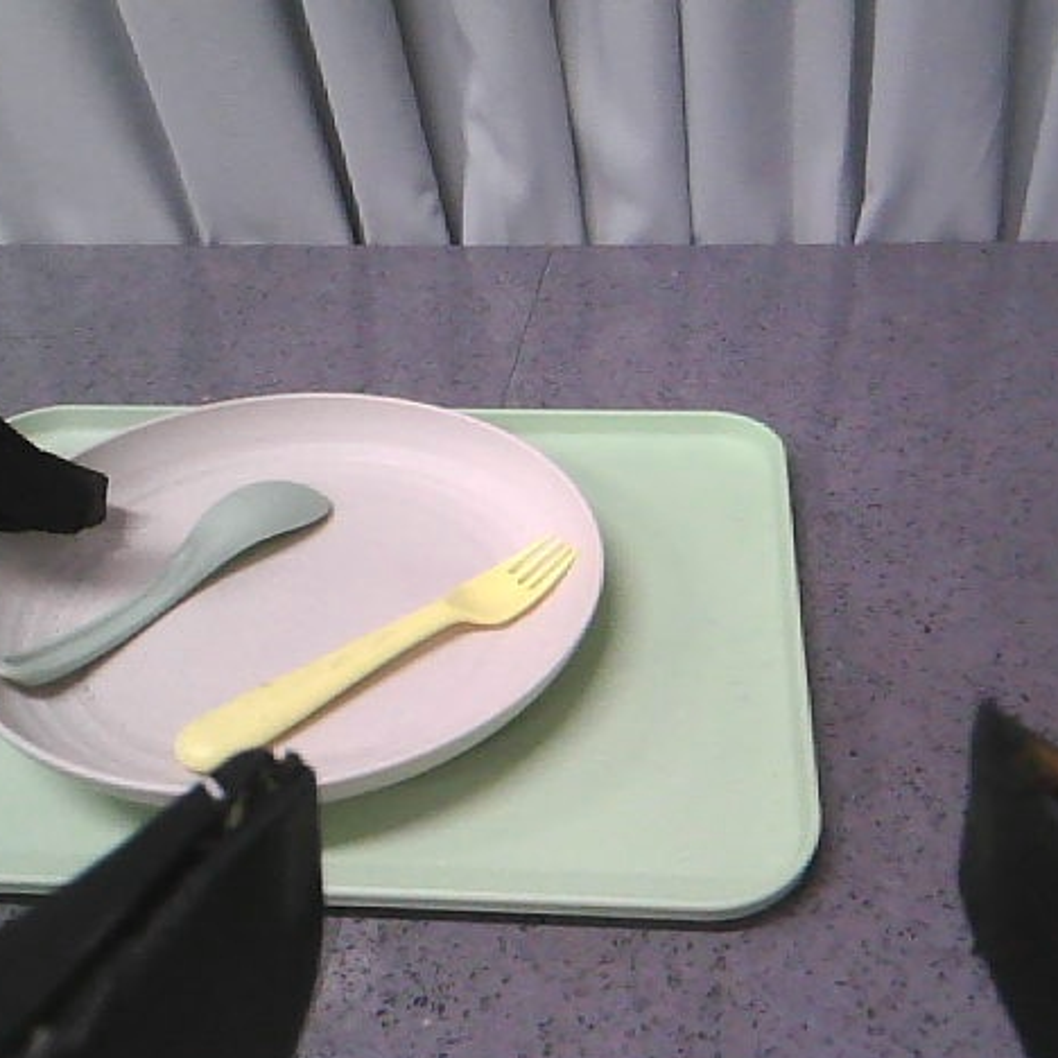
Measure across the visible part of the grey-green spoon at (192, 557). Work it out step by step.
Actual size ≈ 13.8 cm
Edge pixels: (2, 678), (306, 486)
Size in pixels = √((306 − 2)² + (678 − 486)²) = 360 px
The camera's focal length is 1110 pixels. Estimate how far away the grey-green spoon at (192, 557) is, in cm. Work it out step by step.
Depth = focal length × actual size ÷ size in pixels = 1110 × 13.8 ÷ 360 = 42.5 cm
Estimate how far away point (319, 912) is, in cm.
11.8
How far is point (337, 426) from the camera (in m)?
0.498
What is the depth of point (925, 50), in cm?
64.6
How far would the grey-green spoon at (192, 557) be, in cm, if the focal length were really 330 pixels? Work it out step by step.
Depth = focal length × actual size ÷ size in pixels = 330 × 13.8 ÷ 360 = 12.7 cm
